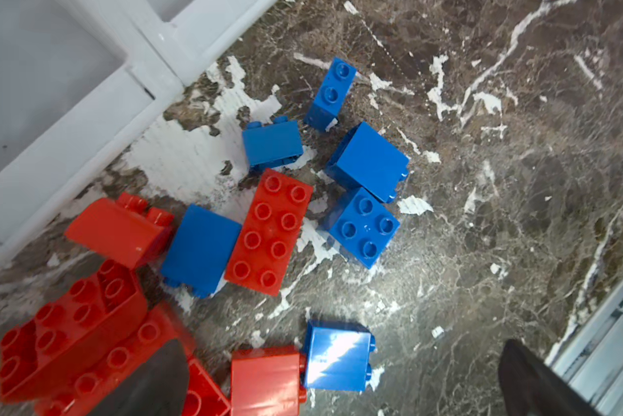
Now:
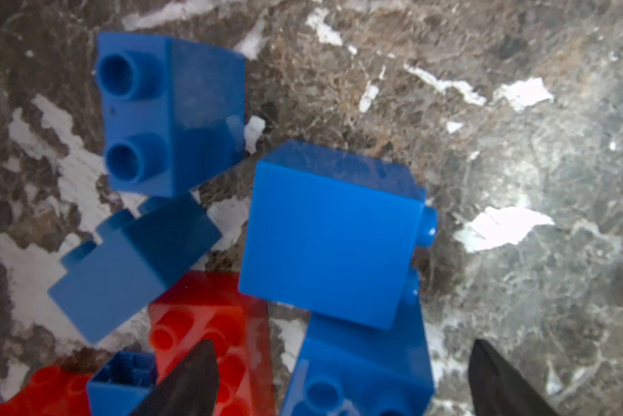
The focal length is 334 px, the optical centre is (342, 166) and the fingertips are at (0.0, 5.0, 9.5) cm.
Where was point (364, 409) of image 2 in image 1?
[378, 220]
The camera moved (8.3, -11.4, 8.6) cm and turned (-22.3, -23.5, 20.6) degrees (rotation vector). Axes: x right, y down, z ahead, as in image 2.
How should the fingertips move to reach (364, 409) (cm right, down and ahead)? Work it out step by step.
Match in image 1: (378, 220)
Lens distortion: small
Corrected for the turn = (378, 220) rotated by (22.3, 23.5, -20.6) degrees = (528, 40)
Shift in y = 40 - 409 = -369 px
Pixels from centre = 40 - 166 = -126 px
Depth = (focal length · move down - pixels from centre · move ahead) / shift = (334 · (-11.4) - (-126) · 8.6) / (-369) = (-3807.6 - (-1083.6)) / (-369) = -2724 / (-369) = 7.4 cm
Right of the camera ≈ 0.5 cm
Down from the camera ≈ 5.0 cm
Offset = (right, down, depth) - fingertips = (0.5, 5.0, 7.4) - (0.0, 5.0, 9.5) = (0.5, 0.0, -2.1) cm
Would the fingertips close on that exact spot? yes
